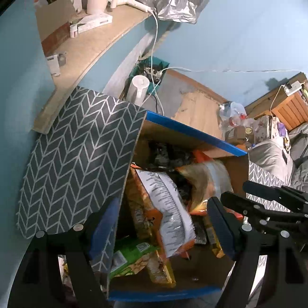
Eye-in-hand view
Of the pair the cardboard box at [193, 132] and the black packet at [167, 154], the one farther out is the black packet.
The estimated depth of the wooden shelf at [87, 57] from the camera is 29 cm.
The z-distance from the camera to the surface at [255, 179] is 39 cm.
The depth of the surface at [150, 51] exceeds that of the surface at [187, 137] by 67 cm.
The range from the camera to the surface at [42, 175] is 24 cm.
